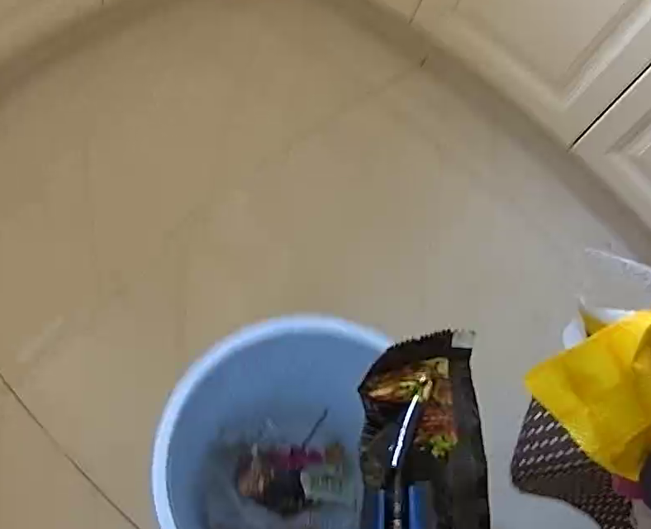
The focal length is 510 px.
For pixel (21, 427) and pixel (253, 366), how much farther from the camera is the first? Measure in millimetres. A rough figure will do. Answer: roughly 112 mm
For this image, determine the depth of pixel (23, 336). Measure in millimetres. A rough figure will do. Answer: roughly 577 mm
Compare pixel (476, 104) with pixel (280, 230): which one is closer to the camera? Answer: pixel (280, 230)
